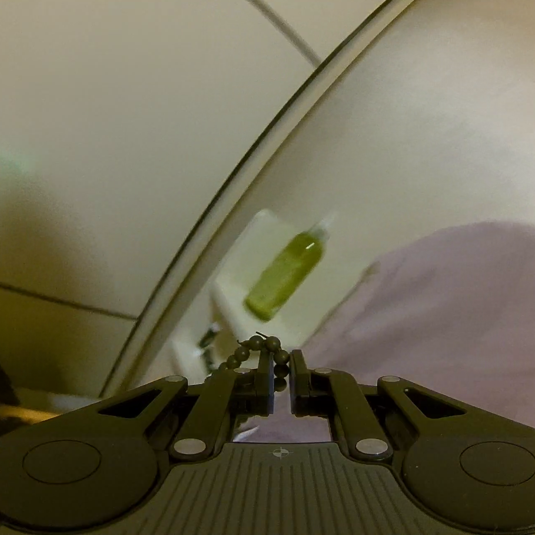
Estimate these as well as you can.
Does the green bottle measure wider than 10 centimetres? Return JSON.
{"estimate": false}
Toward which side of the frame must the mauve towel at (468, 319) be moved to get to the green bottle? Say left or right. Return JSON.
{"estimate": "left"}
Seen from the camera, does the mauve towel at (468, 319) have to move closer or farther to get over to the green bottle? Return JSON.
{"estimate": "farther"}
